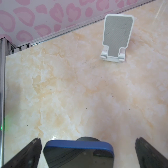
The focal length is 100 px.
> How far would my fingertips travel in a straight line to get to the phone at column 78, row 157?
1.7 cm
